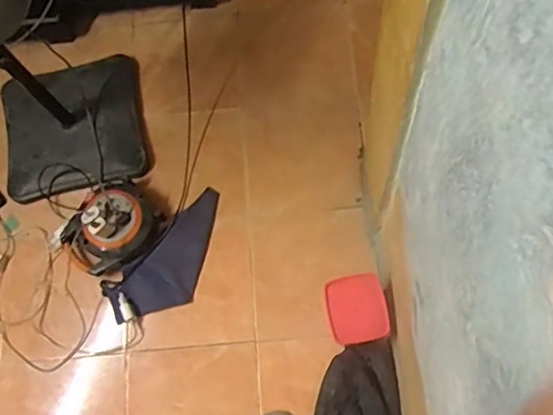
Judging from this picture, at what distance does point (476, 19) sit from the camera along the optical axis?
0.460m

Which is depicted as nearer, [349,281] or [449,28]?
[449,28]

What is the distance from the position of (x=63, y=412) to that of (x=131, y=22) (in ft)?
3.447

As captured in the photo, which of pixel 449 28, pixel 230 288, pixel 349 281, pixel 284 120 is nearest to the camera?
pixel 449 28

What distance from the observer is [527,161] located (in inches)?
14.92

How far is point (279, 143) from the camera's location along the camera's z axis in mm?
1473

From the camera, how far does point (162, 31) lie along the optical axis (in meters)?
1.613

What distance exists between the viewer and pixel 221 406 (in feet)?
4.166

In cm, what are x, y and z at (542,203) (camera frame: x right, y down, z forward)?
(17.4, -0.3, 36.1)

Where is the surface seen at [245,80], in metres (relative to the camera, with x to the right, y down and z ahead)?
(-0.084, -0.348, 1.541)

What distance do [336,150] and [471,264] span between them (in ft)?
2.994

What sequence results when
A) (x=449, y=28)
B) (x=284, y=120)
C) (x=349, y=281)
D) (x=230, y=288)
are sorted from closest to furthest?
(x=449, y=28), (x=349, y=281), (x=230, y=288), (x=284, y=120)

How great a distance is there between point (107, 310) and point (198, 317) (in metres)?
0.225

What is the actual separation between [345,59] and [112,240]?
0.763 m

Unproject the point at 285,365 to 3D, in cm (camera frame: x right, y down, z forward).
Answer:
(2.1, 35.9, 127.2)

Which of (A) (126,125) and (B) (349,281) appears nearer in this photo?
(B) (349,281)

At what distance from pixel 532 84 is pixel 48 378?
129.4 centimetres

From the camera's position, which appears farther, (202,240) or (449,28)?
(202,240)

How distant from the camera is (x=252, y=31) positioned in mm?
1585

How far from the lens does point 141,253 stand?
4.510ft

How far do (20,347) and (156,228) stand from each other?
420mm

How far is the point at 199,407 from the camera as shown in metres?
1.277

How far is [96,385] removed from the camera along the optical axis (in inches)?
51.58
